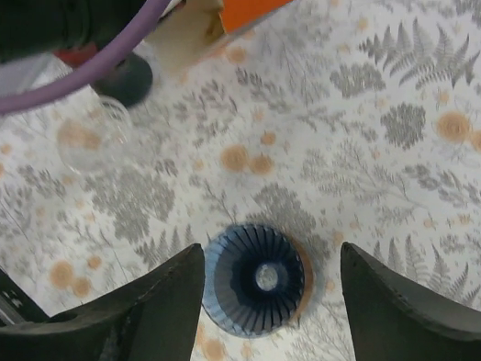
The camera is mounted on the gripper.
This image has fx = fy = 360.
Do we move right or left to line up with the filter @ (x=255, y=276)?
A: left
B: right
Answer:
A: left
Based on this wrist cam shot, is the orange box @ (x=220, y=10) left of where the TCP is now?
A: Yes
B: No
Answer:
A: Yes
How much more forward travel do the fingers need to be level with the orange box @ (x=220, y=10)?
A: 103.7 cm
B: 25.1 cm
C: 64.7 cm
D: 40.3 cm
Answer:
B: 25.1 cm
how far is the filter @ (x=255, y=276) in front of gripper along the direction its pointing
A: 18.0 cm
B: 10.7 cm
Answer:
B: 10.7 cm
